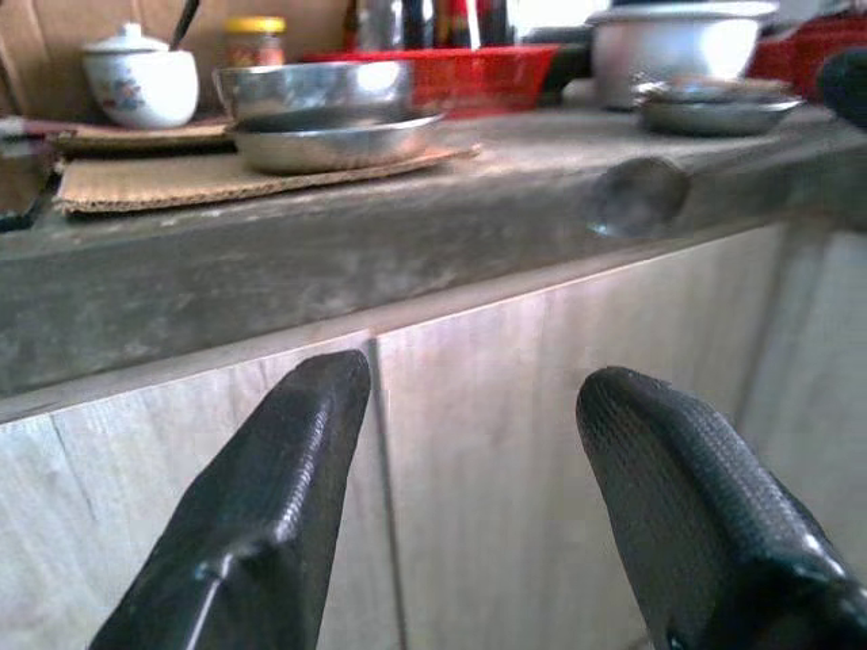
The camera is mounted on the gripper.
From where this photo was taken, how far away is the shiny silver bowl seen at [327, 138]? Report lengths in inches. Around 13.9 inches.
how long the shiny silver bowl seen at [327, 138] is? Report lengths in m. I'd guess 0.136 meters.
